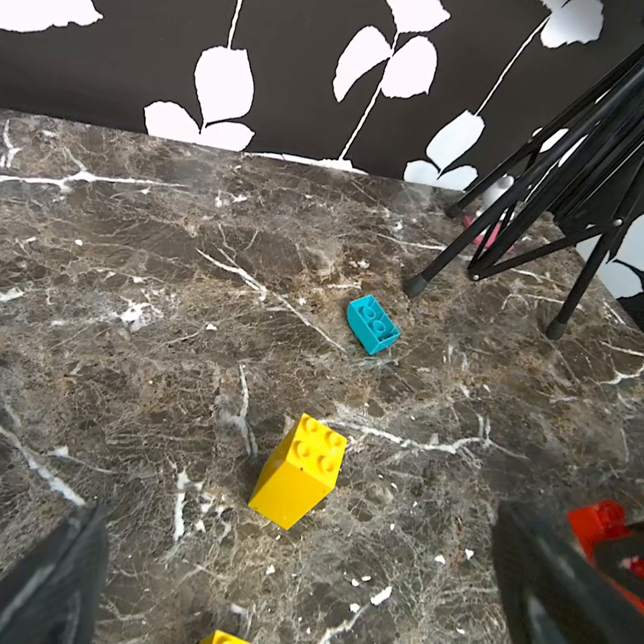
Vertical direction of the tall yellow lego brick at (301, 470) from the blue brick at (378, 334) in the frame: down
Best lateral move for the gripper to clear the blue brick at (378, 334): left.
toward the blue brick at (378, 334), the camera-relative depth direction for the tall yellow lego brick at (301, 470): farther
